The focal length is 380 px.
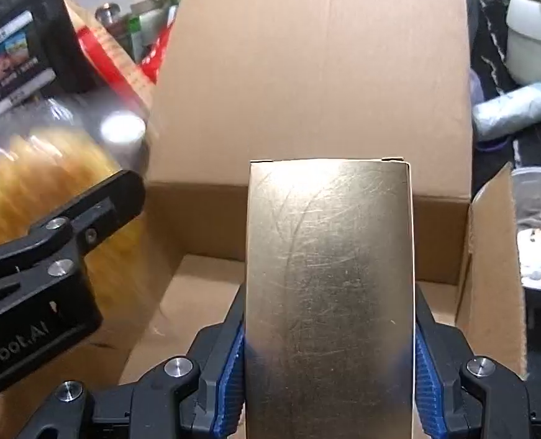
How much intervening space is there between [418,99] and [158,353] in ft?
0.831

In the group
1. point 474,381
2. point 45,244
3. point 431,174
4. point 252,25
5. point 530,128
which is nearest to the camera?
point 474,381

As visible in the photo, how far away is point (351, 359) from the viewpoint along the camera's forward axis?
0.093 meters

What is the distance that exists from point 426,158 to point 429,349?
133 mm

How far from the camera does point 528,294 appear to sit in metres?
0.180

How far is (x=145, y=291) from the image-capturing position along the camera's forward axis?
294mm

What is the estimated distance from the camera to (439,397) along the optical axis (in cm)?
7.0

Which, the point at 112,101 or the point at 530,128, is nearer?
the point at 112,101

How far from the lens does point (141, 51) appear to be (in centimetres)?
52.7

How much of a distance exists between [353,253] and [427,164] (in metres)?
0.116

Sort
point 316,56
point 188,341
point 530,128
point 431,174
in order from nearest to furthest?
point 431,174, point 316,56, point 188,341, point 530,128

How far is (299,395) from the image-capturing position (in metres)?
0.094

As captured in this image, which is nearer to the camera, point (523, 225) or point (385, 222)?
point (385, 222)

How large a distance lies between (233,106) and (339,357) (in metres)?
0.192

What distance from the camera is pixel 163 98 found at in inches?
10.80

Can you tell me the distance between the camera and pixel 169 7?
1.541ft

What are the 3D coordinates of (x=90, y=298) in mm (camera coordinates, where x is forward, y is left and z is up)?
(88, 46, -20)

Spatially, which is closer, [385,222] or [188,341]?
[385,222]

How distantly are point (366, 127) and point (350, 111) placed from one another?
0.014 metres

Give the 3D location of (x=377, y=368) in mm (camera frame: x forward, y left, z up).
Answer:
(92, -26, -39)

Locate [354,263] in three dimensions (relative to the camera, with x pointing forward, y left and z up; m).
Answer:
(0.098, -0.022, -0.012)

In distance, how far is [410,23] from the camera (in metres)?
0.196

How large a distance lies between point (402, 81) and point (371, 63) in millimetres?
23
